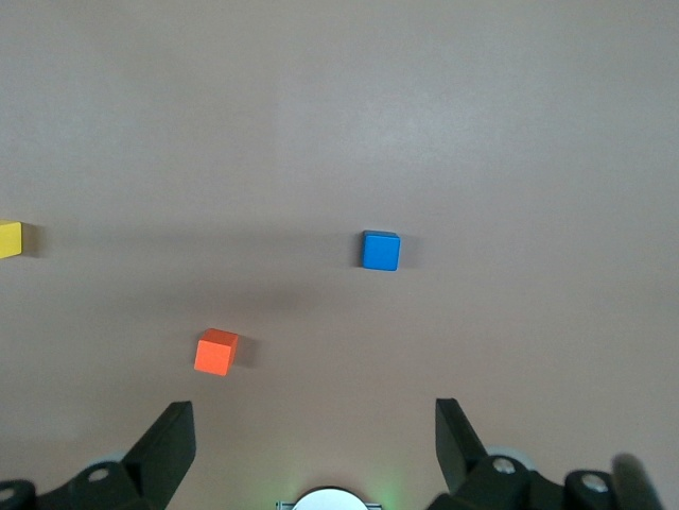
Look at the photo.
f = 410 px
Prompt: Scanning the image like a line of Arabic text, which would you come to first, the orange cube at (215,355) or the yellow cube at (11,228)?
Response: the orange cube

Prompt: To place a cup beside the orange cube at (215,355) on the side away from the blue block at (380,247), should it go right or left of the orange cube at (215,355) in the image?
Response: left

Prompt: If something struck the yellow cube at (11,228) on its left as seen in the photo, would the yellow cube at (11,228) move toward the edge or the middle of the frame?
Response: the middle

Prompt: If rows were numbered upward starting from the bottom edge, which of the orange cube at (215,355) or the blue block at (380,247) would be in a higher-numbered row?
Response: the blue block

